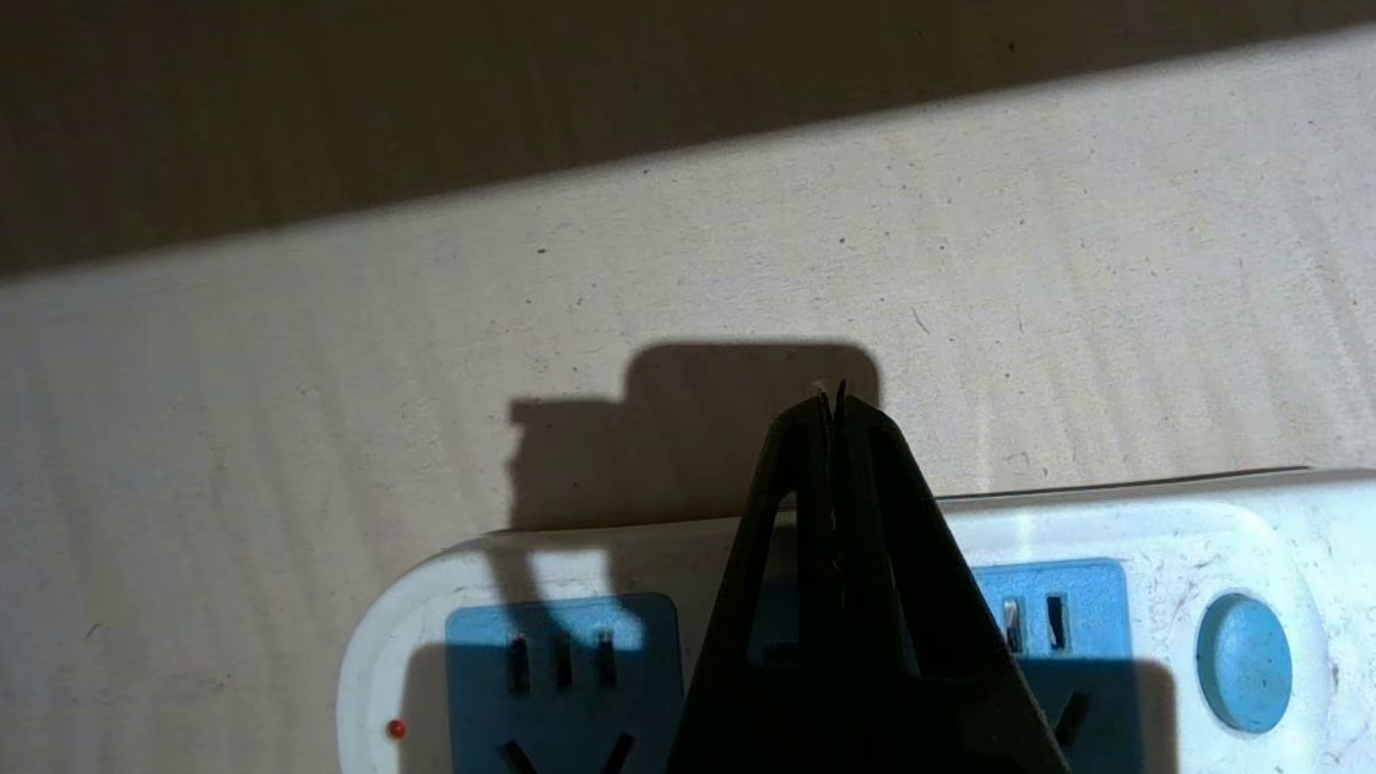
[request] Need the blue oval button's length. Round it.
[reply] 2cm
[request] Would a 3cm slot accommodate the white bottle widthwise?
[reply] I can't find the white bottle in this picture.
